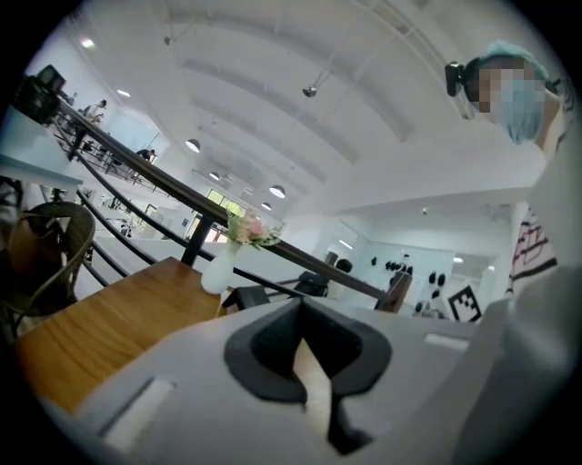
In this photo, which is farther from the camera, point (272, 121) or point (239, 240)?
point (272, 121)

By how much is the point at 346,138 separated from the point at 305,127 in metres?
1.215

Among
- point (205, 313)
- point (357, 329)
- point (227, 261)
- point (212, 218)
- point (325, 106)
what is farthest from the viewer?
point (325, 106)

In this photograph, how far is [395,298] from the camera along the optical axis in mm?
1393

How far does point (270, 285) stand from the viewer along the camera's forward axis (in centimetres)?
80.1

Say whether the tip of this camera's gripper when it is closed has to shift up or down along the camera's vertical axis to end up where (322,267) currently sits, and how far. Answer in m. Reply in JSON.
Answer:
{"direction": "down", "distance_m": 0.181}

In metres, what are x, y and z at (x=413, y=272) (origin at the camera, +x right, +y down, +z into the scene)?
(3.484, 1.210, 3.240)

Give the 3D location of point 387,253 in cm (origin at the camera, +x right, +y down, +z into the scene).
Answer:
(321.1, 75.7, 422.5)

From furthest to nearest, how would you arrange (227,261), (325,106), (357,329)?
1. (325,106)
2. (227,261)
3. (357,329)

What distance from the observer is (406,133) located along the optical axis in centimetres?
214.6

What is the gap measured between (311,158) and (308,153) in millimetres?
227

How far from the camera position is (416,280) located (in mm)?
3058

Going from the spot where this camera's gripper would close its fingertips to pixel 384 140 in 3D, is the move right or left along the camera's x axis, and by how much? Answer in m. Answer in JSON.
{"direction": "right", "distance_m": 2.202}

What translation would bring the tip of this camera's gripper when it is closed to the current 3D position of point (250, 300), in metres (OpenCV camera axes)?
(-0.187, 0.220, 0.393)

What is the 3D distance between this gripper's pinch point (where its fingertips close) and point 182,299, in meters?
0.514

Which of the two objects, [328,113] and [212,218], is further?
[328,113]

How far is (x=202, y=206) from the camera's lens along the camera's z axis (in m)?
0.634

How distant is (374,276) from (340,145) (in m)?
4.430

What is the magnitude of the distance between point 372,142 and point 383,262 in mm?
3829

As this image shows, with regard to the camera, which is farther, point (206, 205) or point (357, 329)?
point (206, 205)

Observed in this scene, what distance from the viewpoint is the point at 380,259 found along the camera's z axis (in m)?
4.392

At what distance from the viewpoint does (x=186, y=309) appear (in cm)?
34.5

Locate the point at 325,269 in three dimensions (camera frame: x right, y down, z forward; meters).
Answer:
(0.199, 0.249, 0.889)

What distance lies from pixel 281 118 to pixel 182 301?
471.3 cm

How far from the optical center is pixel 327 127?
315.3 cm

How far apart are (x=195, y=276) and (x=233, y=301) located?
0.266 m

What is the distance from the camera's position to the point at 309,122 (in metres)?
3.204
